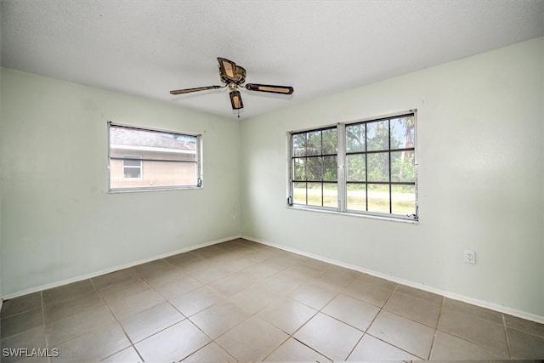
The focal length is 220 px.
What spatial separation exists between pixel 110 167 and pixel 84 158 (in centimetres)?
29

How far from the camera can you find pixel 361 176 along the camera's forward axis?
3125mm

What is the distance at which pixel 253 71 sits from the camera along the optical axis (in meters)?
2.54

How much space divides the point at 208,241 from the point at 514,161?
4.26 m

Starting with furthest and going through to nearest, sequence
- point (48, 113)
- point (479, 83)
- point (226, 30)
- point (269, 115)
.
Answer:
point (269, 115), point (48, 113), point (479, 83), point (226, 30)

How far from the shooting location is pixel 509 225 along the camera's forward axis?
2.10 metres

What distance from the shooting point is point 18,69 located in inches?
96.0

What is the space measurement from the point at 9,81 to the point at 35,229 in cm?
164

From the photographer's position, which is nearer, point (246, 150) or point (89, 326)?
point (89, 326)

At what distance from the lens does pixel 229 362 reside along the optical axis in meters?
1.57

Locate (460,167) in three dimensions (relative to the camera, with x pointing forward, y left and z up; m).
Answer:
(2.34, -1.96, 0.14)

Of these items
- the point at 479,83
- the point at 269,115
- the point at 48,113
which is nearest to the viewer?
the point at 479,83

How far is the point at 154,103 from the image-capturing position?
11.5 ft

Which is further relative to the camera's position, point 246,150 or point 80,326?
point 246,150

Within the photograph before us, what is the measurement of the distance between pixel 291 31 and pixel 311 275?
2720 mm

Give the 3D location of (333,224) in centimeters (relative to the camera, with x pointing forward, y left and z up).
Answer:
(331, -91, -63)

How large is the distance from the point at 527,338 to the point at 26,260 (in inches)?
190

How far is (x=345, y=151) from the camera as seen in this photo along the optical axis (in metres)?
3.28

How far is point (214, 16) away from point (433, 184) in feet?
8.83

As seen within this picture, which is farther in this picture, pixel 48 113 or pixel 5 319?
pixel 48 113

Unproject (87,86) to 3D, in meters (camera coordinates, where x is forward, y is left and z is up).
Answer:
(2.90, 2.39, 1.23)

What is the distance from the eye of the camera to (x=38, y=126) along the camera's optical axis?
258 centimetres

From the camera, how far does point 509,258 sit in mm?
2104
